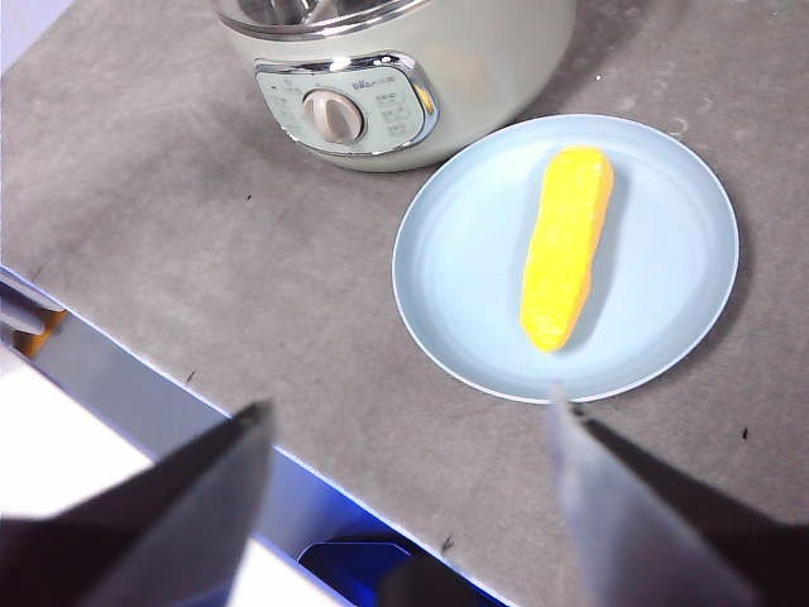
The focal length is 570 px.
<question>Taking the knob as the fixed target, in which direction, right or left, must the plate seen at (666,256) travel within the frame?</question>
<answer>left</answer>
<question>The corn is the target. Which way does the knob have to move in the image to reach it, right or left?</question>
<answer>right</answer>
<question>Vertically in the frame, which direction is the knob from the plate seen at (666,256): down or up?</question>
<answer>up</answer>
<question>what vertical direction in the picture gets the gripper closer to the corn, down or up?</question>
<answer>up</answer>
